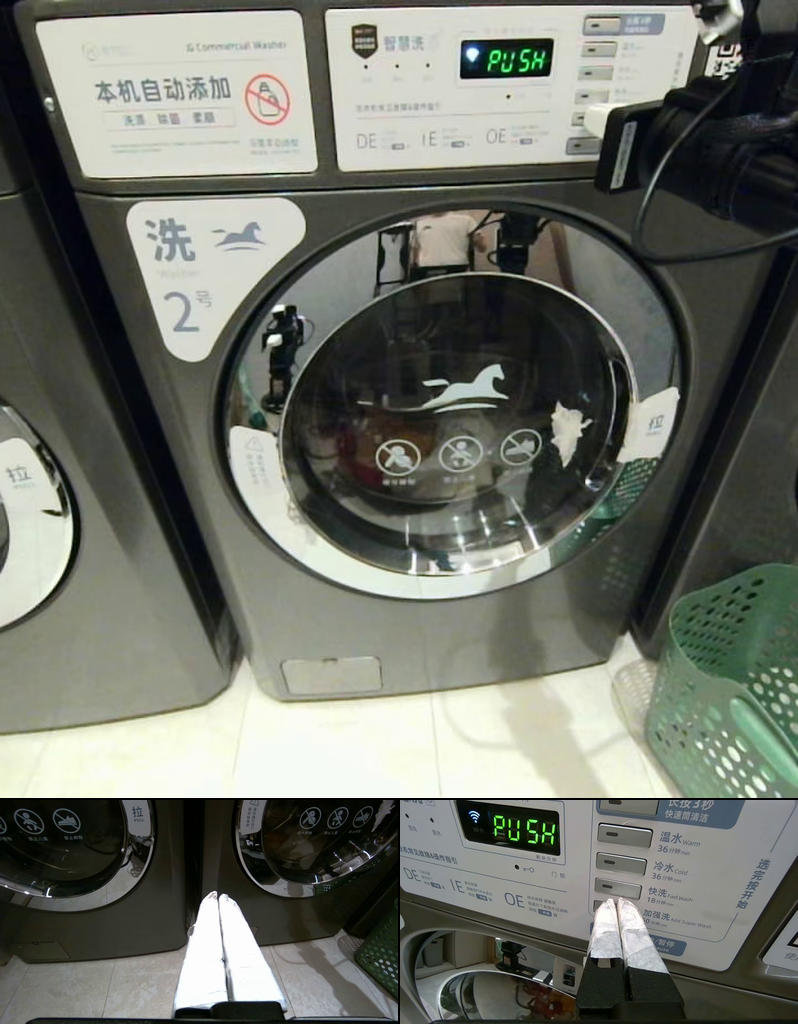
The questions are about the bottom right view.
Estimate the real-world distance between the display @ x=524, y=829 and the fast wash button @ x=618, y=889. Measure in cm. Roughly 6.6cm in a straight line.
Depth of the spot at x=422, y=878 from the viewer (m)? 0.173m from the camera.
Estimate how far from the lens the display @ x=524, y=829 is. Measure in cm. 12.1cm.
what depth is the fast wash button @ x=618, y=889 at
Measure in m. Close to 0.124m.
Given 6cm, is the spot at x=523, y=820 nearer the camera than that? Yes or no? No
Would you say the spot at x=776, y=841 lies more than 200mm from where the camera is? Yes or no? No
